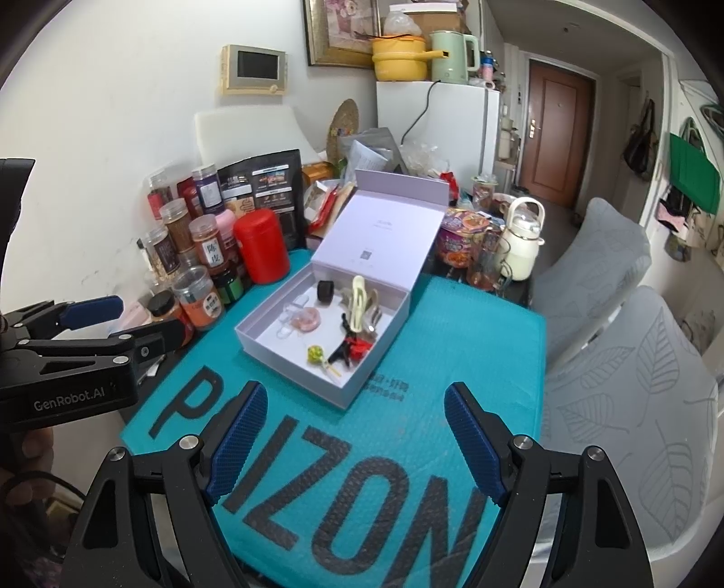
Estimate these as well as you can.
The surface at <176, 197> sits 20 inches from the camera.
From the lens, the surface at <254, 159> is about 21 inches away.
The scene depth at the lollipop at pixel <316, 354> is 17 inches.
The vector from the teal mailer at pixel <407, 452> to the surface at <195, 464> has a length of 13 inches.
